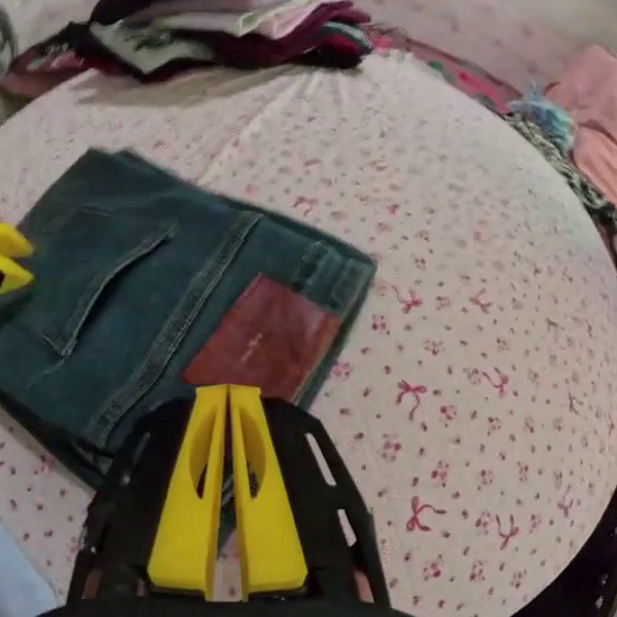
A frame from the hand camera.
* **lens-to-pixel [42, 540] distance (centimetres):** 12.3
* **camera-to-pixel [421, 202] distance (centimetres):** 38.8
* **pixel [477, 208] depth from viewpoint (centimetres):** 41.9
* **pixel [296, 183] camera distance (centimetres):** 36.0
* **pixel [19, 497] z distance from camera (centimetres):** 13.4
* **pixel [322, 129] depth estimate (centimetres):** 44.9
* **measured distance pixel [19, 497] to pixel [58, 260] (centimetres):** 21.0
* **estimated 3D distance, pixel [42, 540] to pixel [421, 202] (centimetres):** 51.2
